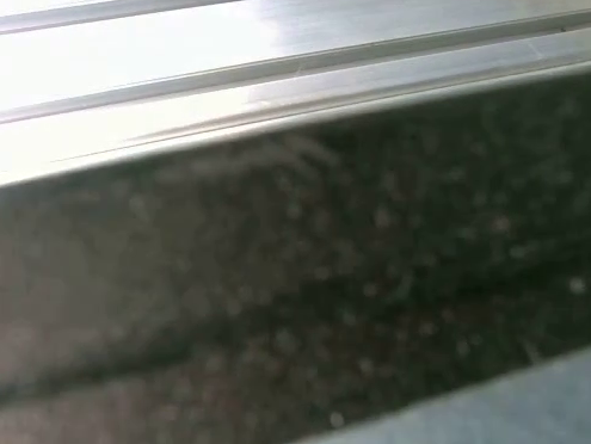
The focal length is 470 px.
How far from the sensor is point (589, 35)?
0.220 meters

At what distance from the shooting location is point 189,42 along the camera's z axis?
20.0 cm

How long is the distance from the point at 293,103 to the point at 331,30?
36 millimetres

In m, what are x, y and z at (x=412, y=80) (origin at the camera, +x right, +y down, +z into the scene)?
(0.051, -0.062, 0.208)

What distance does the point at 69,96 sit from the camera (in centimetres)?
19.2

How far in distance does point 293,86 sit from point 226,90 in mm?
28

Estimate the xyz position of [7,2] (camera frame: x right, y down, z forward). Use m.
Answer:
(-0.113, -0.086, 0.196)

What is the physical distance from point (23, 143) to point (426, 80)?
0.168 metres

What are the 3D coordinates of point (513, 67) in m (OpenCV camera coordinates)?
(0.100, -0.070, 0.214)

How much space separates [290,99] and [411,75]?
5.4 cm

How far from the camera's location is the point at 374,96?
8.08 inches

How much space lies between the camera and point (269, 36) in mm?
203

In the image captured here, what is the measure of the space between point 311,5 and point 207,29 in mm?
46

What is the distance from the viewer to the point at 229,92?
198 mm

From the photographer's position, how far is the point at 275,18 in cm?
20.5

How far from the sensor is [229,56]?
20.0 centimetres

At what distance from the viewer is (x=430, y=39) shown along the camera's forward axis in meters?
0.211

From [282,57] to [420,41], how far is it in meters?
0.062
